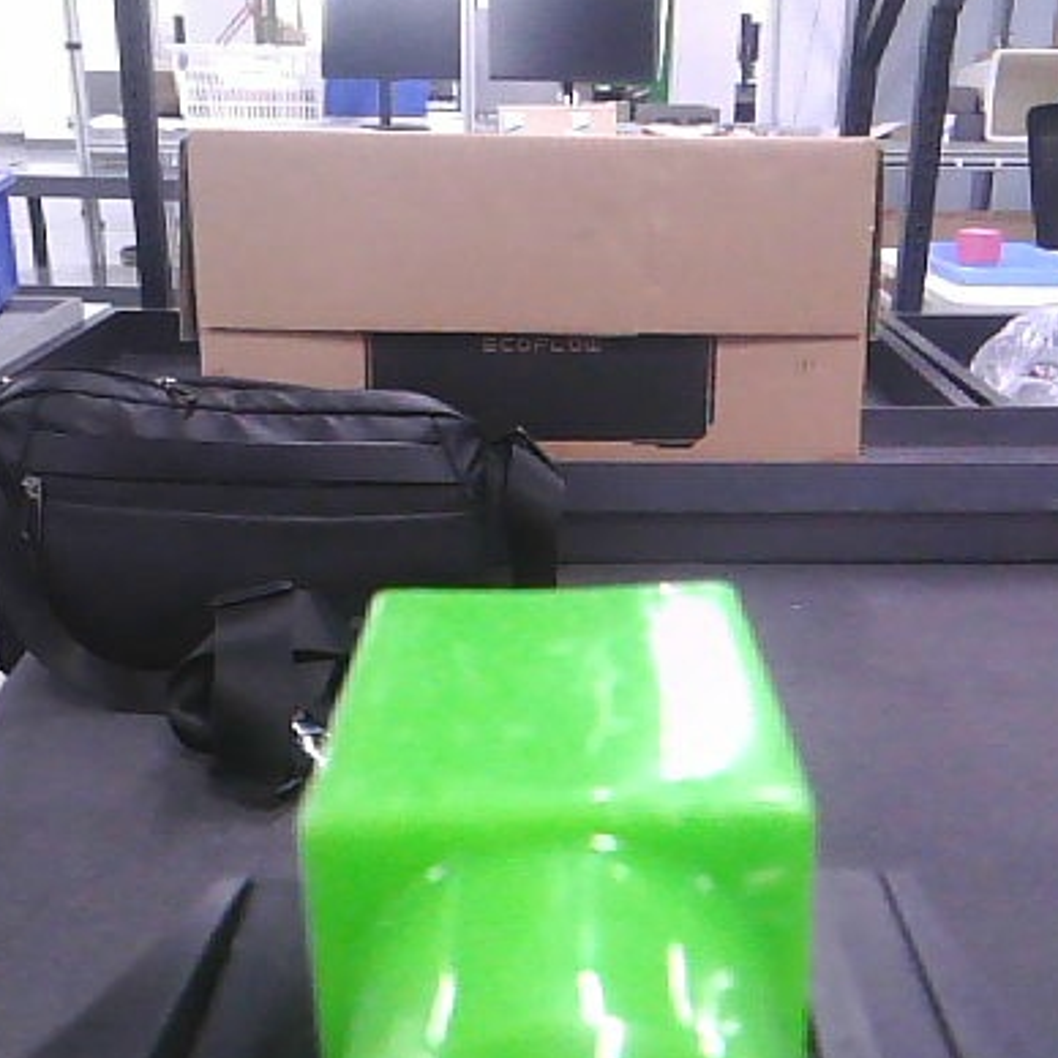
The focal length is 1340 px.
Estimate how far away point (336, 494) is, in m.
0.77
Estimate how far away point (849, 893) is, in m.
0.10
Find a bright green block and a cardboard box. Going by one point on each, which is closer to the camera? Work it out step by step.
Bright green block: pixel (557, 822), depth ≈ 8.3 cm
Cardboard box: pixel (661, 295), depth ≈ 89.7 cm
Depths: 8.3 < 89.7
Answer: bright green block
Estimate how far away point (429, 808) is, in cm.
8.4
